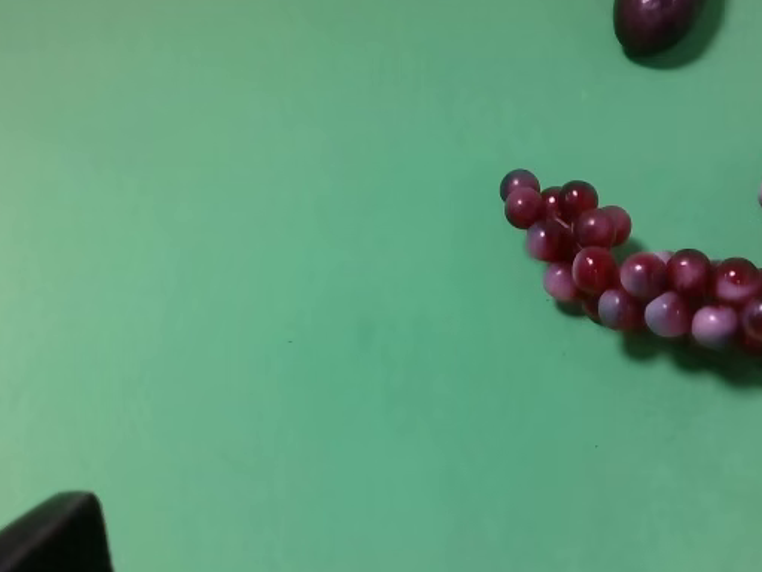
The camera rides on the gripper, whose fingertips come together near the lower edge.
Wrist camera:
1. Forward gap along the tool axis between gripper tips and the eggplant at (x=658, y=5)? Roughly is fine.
35 cm
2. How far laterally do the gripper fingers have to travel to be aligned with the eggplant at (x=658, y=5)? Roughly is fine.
10 cm right
